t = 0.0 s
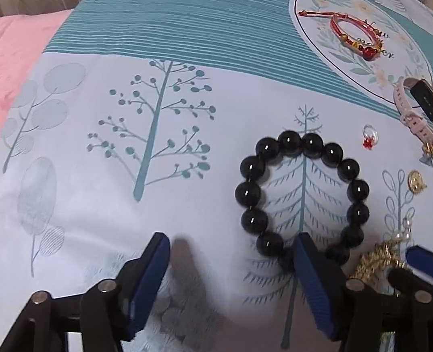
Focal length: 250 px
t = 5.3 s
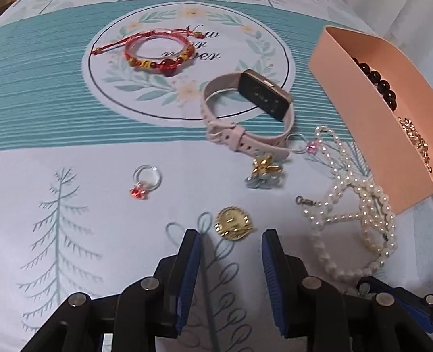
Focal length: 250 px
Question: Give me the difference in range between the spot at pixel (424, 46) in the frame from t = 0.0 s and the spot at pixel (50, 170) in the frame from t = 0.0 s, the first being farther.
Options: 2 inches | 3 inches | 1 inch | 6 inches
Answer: 3 inches

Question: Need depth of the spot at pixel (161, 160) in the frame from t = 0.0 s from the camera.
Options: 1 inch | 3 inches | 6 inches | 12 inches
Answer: 6 inches

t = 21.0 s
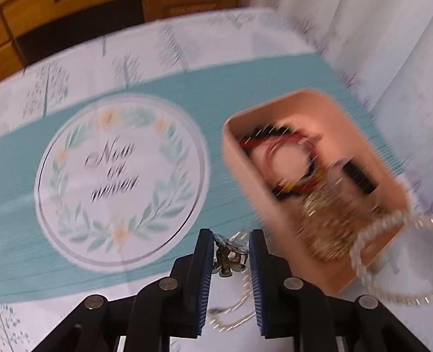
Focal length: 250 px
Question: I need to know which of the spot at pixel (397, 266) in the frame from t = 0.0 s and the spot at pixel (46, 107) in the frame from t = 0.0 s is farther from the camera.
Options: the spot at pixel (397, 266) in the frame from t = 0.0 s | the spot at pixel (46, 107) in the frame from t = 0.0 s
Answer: the spot at pixel (46, 107) in the frame from t = 0.0 s

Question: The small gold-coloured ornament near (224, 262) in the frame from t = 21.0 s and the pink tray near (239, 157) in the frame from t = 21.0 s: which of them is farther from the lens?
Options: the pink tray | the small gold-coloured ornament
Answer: the pink tray

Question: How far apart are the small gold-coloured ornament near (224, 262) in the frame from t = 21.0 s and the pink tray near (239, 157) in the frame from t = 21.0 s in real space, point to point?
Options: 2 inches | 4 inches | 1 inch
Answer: 4 inches

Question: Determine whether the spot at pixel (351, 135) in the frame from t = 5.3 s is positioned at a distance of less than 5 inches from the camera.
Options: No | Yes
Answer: No

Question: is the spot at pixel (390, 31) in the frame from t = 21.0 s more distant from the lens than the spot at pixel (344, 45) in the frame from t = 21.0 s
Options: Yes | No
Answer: No

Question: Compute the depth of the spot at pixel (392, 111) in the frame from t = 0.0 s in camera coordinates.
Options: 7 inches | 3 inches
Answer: 7 inches

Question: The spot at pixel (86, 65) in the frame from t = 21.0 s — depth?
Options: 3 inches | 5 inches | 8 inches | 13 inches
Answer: 13 inches

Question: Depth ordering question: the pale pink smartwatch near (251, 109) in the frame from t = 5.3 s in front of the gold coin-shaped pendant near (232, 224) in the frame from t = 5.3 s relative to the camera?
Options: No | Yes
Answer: No

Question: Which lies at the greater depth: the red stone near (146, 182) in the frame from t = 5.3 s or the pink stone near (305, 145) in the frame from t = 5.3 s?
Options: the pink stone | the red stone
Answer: the pink stone

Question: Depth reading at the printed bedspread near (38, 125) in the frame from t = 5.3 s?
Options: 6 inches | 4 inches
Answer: 6 inches

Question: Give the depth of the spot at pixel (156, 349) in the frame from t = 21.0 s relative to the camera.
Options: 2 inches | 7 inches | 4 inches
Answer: 2 inches

